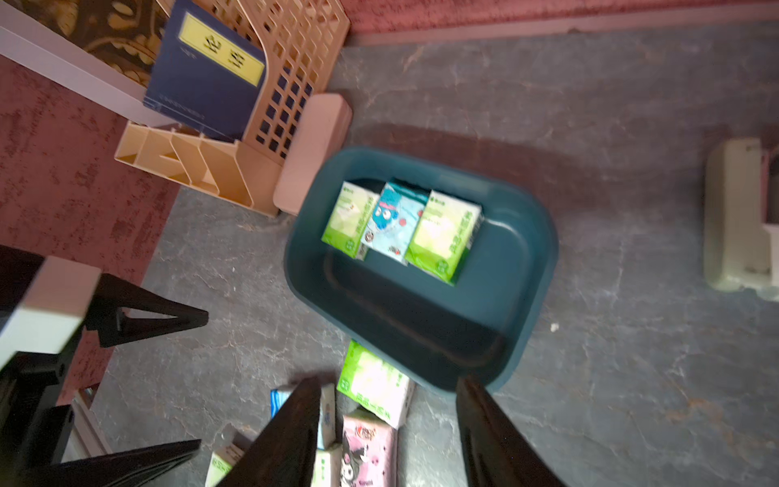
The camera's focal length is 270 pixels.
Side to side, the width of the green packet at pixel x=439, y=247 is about 5 centimetres.
